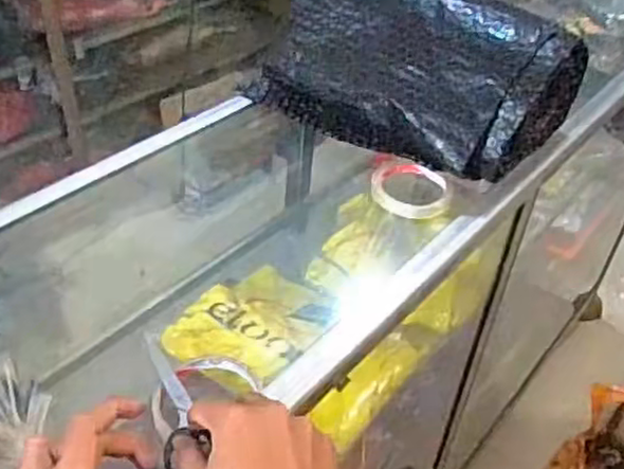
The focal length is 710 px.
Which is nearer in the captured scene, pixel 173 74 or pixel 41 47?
pixel 41 47

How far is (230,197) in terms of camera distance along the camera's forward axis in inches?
111.78

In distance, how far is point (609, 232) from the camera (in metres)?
1.92

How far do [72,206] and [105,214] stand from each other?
0.14 m

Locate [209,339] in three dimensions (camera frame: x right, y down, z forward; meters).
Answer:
(-0.121, 0.125, 0.865)

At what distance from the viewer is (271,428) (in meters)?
0.46

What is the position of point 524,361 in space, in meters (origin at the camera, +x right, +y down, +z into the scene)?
(0.571, 0.340, 1.899)

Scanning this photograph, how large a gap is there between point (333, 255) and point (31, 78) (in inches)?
49.57

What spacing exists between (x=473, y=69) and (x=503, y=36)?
0.05m

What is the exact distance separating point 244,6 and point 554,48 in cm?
188.8

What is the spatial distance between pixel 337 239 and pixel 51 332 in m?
1.62

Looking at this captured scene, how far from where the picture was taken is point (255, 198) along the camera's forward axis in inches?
113.28

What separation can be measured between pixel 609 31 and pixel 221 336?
118.5 centimetres

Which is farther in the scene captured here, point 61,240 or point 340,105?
point 61,240

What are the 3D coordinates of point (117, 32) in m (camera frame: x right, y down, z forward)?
(-0.569, -0.595, 2.095)

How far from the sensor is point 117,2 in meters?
2.05

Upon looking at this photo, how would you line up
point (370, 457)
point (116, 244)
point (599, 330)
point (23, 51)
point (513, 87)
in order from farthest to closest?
1. point (116, 244)
2. point (599, 330)
3. point (23, 51)
4. point (370, 457)
5. point (513, 87)

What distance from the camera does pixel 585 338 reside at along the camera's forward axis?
2.09 meters

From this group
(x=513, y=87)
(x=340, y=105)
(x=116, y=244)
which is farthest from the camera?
(x=116, y=244)

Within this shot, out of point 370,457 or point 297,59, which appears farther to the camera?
point 370,457

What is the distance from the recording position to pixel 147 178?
2.67 m

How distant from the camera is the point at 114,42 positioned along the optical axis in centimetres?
210.1

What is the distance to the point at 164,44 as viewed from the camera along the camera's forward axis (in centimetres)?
223.8
